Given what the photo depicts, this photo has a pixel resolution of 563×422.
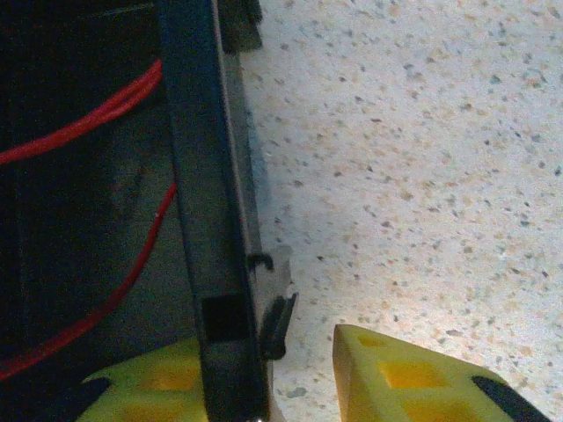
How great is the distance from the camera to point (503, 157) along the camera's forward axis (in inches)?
4.94

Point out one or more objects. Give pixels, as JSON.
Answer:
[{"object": "small black clip", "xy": [280, 321]}, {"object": "red cable", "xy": [97, 114]}]

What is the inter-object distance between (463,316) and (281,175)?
0.085 metres

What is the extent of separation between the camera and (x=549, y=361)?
4.72 inches

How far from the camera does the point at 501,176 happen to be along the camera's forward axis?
0.411ft

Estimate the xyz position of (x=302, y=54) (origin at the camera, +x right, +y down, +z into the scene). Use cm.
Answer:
(0.8, -6.3, 13.6)

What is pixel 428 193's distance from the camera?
128mm

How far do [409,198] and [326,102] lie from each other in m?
0.048

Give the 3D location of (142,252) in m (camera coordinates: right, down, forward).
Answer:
(-0.055, 0.015, 0.136)

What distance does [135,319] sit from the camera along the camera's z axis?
0.436ft

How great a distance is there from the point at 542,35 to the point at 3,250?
0.732ft

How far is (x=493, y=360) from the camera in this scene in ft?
0.400

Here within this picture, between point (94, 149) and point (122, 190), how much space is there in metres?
0.022

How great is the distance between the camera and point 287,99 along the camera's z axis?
135mm

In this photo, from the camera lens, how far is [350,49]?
5.26 inches
